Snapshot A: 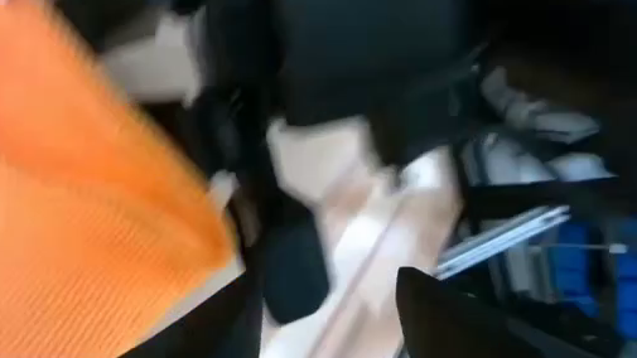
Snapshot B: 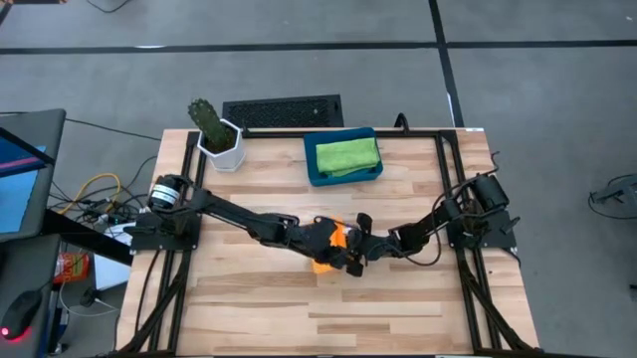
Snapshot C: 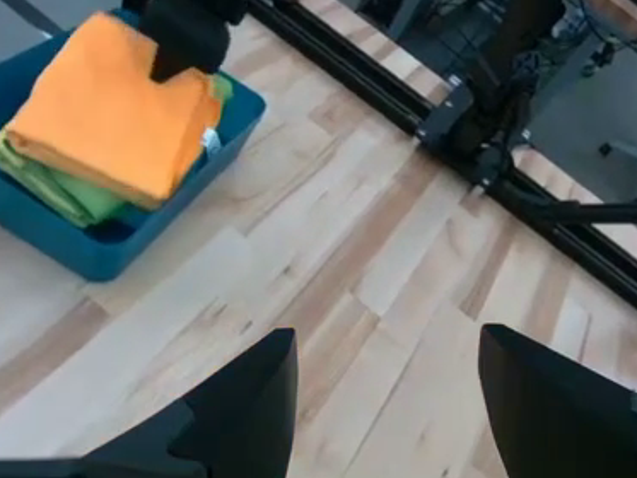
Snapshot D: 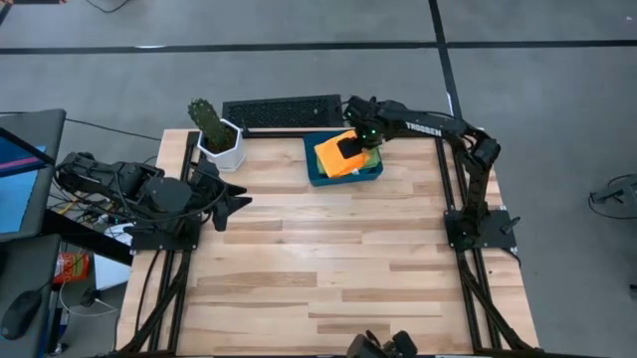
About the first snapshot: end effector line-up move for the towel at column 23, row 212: Left 9.3 cm, up 1.4 cm
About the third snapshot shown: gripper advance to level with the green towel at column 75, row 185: 33.0 cm
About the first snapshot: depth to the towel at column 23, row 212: 12.6 cm
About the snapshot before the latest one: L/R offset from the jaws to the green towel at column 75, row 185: Left 21.6 cm
